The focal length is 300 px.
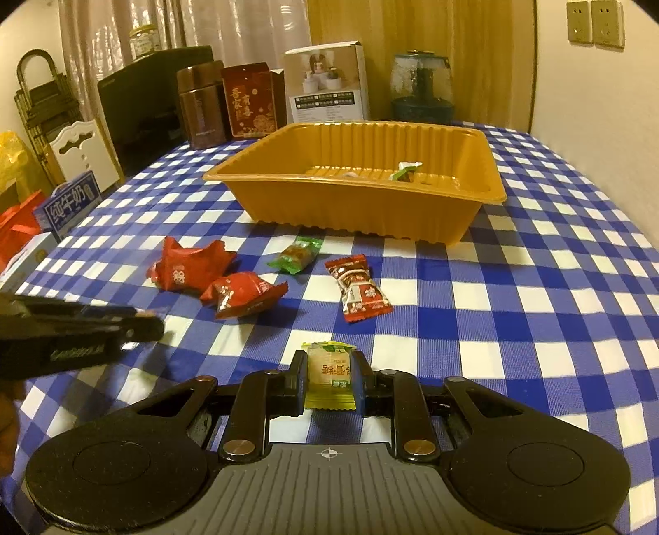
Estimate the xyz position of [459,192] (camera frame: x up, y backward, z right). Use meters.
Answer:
(0.065, -0.197, 0.092)

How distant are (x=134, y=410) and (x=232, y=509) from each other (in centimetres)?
4.1

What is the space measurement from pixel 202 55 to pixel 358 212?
0.949m

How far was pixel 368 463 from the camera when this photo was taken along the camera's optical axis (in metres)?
0.053

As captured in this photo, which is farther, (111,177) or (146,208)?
(111,177)

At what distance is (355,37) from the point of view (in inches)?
19.09

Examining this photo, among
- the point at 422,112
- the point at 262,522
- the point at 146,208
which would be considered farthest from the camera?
the point at 422,112

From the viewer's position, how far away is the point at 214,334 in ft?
0.671

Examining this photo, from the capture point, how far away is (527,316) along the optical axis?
0.606ft

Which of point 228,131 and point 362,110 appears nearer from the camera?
point 362,110

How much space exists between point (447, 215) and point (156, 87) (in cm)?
88.0

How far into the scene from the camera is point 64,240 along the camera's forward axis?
1.168 feet

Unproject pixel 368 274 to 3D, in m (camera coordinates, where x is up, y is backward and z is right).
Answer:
(0.008, -0.223, 0.029)

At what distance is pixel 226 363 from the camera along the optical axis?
18.5cm

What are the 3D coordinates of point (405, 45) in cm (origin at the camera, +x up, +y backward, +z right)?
(49.5, -48.3, 16.0)

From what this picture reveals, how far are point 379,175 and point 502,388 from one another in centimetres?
30.5

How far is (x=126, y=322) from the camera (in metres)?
0.158

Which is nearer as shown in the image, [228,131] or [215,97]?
[215,97]

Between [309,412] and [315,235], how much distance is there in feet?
0.563

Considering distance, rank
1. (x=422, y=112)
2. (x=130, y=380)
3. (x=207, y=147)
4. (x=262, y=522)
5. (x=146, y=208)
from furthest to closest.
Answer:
(x=207, y=147), (x=422, y=112), (x=146, y=208), (x=130, y=380), (x=262, y=522)

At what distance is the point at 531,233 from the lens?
0.258 meters

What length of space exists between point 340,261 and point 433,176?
0.725 ft

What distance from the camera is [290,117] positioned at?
58.3 cm
